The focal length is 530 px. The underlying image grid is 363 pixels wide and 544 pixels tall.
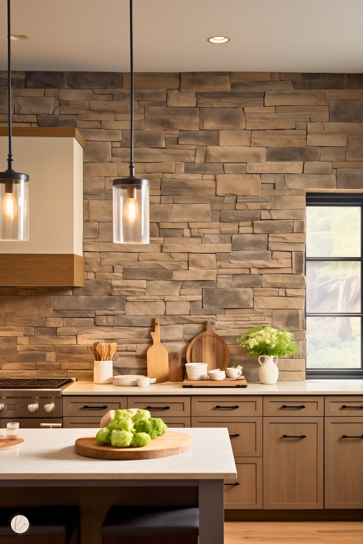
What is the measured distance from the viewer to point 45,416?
361 centimetres

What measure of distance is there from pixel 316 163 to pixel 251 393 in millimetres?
1916

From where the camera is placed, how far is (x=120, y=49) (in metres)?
3.81

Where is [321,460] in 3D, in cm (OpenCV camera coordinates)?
(97, 131, 368)

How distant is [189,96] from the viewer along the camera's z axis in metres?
4.26

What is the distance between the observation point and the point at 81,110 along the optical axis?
4.26m

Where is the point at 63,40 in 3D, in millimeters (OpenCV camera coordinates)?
(-823, -1616, 3684)

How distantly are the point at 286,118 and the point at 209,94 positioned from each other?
650 millimetres

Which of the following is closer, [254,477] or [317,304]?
[254,477]

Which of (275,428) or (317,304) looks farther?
(317,304)

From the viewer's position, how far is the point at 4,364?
4.17 metres

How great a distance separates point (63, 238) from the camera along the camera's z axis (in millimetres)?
3822

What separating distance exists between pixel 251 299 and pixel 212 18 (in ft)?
6.77

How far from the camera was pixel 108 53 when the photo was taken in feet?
12.7

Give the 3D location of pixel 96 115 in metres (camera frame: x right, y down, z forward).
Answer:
(-0.69, -1.27, 4.26)

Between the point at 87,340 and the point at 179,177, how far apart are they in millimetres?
1504

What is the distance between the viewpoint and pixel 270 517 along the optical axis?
12.2ft

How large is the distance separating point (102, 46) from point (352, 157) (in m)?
2.13

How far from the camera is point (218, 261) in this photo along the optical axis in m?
4.24

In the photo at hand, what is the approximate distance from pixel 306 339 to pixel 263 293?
609 millimetres
